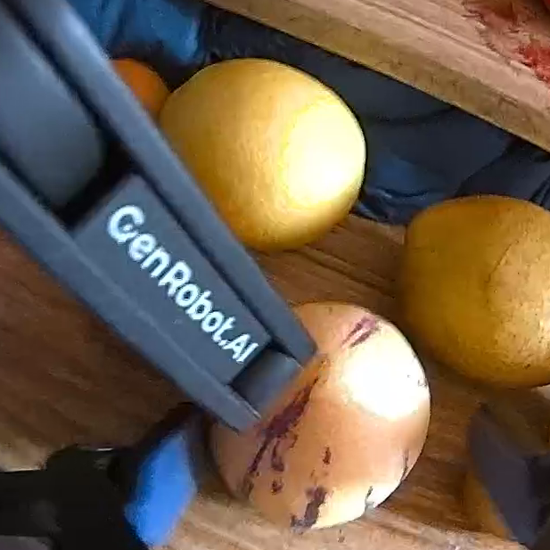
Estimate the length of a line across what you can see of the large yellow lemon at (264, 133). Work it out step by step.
Physical size ≈ 5.7 cm
Edges: (215, 64), (331, 228)
Size in the image = √((331 - 215)² + (228 - 64)²) = 201 px
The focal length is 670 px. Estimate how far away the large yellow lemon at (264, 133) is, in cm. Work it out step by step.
Distance from the camera = focal length · physical size / size in the image = 670 · 5.7 / 201 = 19.0 cm
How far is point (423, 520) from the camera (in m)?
0.166
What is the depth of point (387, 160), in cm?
21.7
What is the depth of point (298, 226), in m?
0.179
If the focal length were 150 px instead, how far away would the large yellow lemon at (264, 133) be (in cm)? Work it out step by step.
Distance from the camera = focal length · physical size / size in the image = 150 · 5.7 / 201 = 4.3 cm
